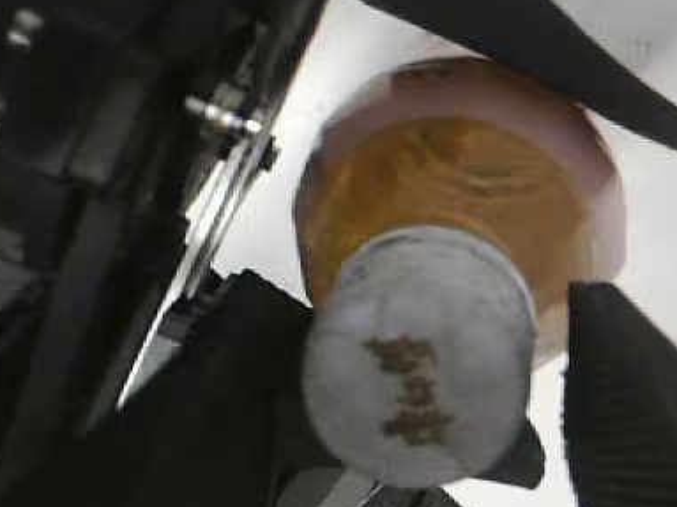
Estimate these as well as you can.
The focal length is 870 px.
Suppose the arm on whichever side of the frame is closer handles the bottle at [458, 195]. Is that the right-side arm?
[A] no [B] yes
B

Would it be wrong to say the bottle at [458, 195] is in the left half of the picture?
[A] yes [B] no
A

